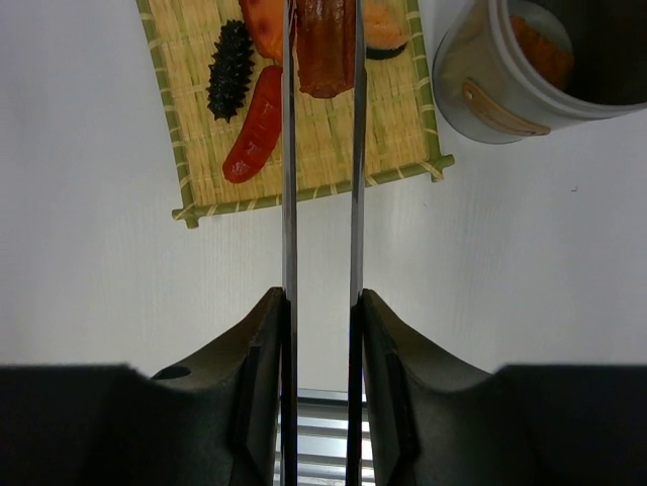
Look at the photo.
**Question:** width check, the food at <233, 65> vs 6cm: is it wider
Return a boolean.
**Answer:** False

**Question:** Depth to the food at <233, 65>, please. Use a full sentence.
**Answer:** The range from the camera to the food at <233, 65> is 0.298m.

